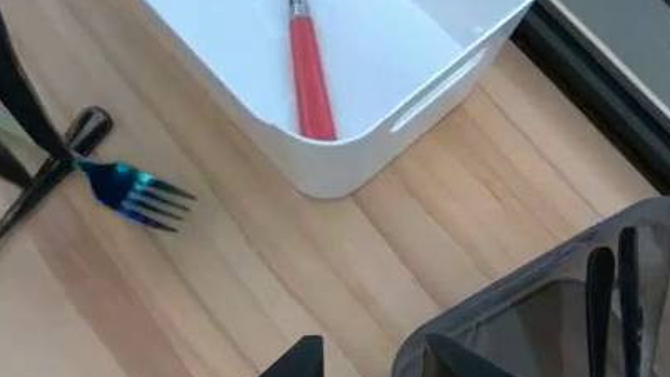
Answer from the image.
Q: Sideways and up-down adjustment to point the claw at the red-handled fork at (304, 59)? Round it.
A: 0.02 m left, then 0.05 m up
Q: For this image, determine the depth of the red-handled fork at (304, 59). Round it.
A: Approximately 0.29 m
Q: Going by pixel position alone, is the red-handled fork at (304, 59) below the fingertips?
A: No
